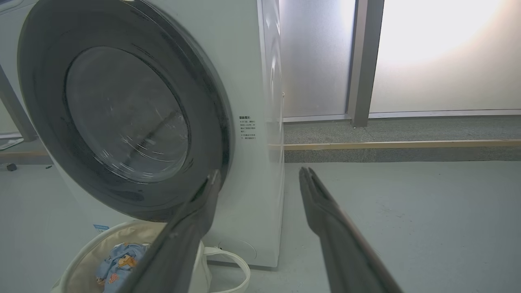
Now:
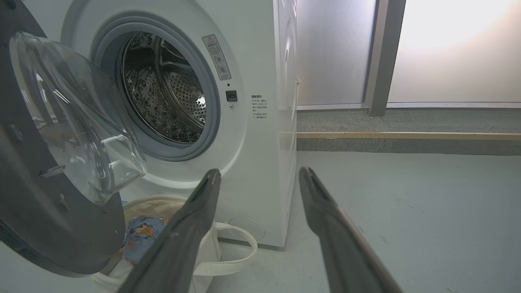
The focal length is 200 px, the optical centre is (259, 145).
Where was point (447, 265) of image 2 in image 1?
[438, 274]
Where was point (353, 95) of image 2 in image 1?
[336, 107]
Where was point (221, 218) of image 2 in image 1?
[210, 242]
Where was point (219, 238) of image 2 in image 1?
[209, 263]
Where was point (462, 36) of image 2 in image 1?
[435, 49]
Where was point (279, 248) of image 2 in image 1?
[272, 269]
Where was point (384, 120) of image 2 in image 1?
[367, 130]
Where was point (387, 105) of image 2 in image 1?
[369, 115]
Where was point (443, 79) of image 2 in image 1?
[420, 89]
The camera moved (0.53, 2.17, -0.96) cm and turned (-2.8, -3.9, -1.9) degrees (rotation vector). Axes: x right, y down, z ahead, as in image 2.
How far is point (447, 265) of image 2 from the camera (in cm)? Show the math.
Match in image 1: (438, 274)
Lens distortion: too large to triangulate
Depth ≈ 53.1 cm
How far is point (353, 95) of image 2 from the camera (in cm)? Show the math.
Match in image 1: (336, 107)
Lens distortion: small
With the camera's turn undone = (336, 107) rotated by (2.8, 3.9, 1.9) degrees = (354, 98)
Parallax in y = 98 - 95 = 3 px, too small to triangulate
Depth ≈ 131.6 cm
